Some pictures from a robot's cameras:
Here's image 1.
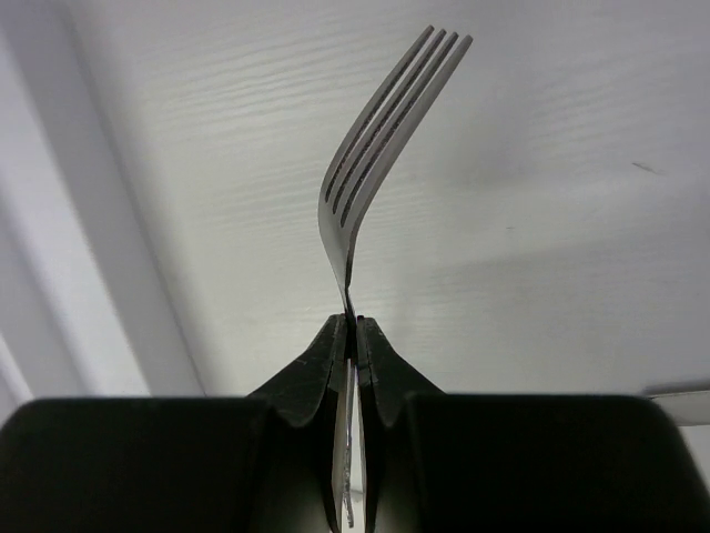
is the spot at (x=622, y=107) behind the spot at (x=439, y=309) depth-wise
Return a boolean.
False
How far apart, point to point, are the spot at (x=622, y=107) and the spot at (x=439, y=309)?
About 4.3in
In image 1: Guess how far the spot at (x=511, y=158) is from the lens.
About 6.9in
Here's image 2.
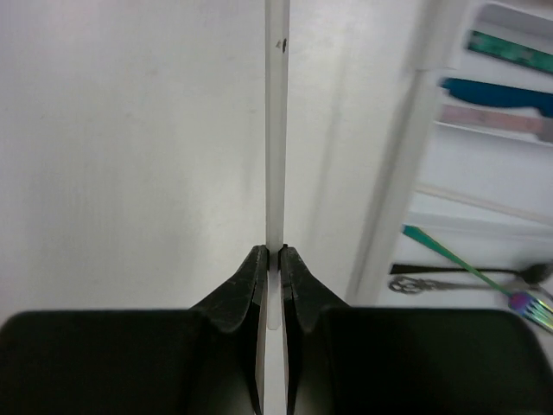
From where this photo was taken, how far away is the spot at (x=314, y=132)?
About 10.5in
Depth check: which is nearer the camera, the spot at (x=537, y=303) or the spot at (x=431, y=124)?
The spot at (x=431, y=124)
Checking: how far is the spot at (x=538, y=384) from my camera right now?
About 1.1in
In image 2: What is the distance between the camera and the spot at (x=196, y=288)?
About 11.7in
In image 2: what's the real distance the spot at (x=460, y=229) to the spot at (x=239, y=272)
About 10.8in
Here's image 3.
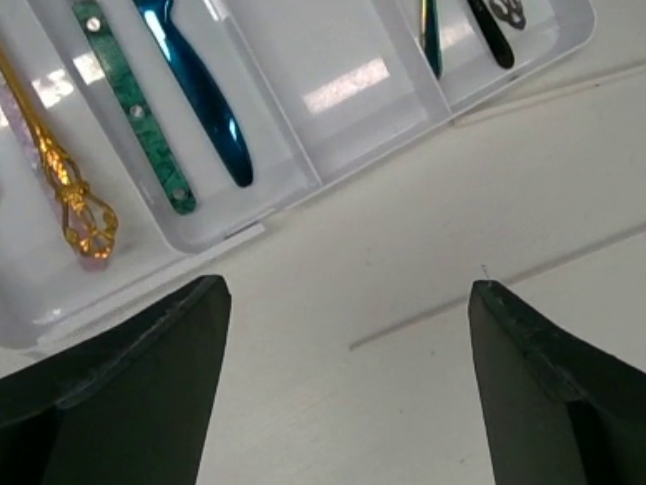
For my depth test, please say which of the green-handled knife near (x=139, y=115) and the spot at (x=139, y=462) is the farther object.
The green-handled knife near (x=139, y=115)
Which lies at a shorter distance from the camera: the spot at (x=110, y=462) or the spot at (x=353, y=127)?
The spot at (x=110, y=462)
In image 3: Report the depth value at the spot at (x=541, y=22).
About 14.8in
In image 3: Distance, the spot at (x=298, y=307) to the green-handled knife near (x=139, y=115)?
About 5.3in
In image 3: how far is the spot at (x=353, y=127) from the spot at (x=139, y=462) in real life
About 11.2in
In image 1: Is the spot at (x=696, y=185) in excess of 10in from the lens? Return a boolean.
False
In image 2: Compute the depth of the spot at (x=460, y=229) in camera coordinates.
About 12.3in
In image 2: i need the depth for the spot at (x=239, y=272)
About 4.3in
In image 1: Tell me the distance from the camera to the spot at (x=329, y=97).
About 7.4in
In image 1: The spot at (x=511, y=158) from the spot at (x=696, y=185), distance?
About 2.6in
